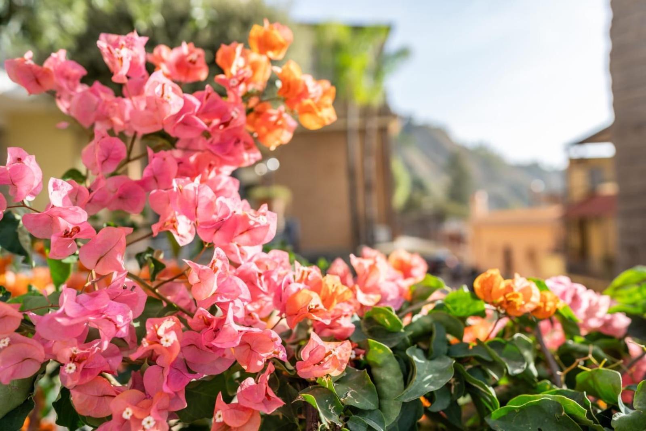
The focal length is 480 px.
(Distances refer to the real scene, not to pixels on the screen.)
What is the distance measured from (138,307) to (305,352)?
124 mm

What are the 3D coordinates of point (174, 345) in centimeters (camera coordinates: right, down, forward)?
(-10, 9, 33)

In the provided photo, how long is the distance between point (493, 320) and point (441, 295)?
0.20 feet

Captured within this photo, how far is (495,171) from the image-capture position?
56875 mm

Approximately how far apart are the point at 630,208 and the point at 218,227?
1432 mm

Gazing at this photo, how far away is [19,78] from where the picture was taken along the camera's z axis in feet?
1.62

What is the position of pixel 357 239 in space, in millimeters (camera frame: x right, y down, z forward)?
(656, 462, 9117)

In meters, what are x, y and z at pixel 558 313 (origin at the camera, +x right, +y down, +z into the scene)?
(0.24, 0.10, 0.50)

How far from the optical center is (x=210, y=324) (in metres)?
0.35

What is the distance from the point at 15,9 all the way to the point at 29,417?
10.0 ft

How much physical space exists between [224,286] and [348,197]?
29.9ft

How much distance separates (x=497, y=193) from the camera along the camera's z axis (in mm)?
52312

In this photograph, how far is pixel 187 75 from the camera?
0.53 meters

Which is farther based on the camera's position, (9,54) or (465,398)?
(9,54)

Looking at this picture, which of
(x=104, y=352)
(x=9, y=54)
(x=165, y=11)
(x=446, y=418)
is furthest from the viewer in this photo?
(x=165, y=11)

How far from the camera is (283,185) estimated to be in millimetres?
9594

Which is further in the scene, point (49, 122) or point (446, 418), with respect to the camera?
point (49, 122)

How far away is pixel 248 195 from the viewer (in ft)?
22.4

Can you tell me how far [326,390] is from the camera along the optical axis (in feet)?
1.15

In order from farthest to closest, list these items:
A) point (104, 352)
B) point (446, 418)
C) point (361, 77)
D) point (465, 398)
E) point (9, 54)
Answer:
point (361, 77) → point (9, 54) → point (465, 398) → point (446, 418) → point (104, 352)

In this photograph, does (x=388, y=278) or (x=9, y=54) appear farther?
(x=9, y=54)

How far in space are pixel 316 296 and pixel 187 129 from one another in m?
0.20

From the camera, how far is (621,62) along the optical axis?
4.04 ft
